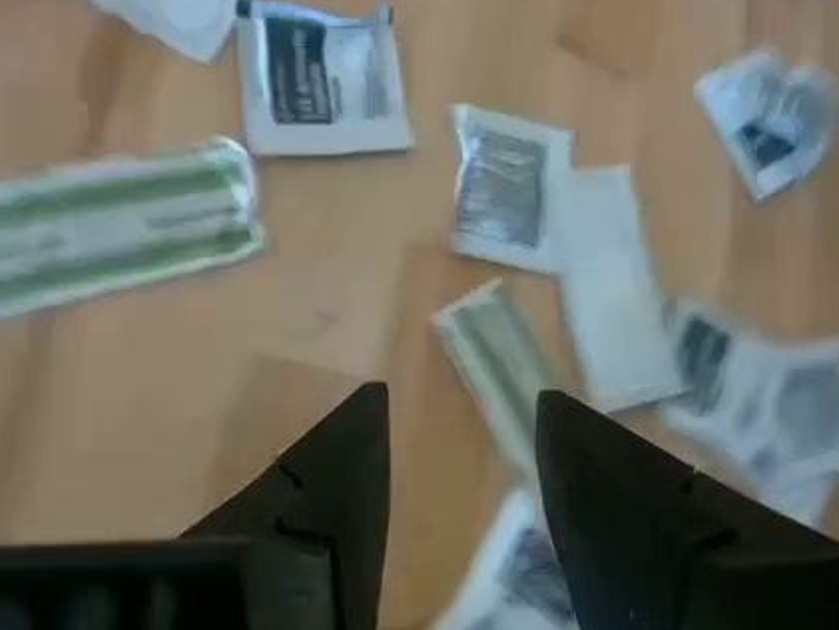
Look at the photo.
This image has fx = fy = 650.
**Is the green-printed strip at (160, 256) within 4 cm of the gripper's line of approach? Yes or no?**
No.

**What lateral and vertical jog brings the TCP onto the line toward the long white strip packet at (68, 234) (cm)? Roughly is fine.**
Left: 11 cm, then up: 1 cm.

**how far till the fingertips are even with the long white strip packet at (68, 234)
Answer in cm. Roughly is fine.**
9 cm.

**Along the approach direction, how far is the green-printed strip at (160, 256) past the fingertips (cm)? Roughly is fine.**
9 cm.

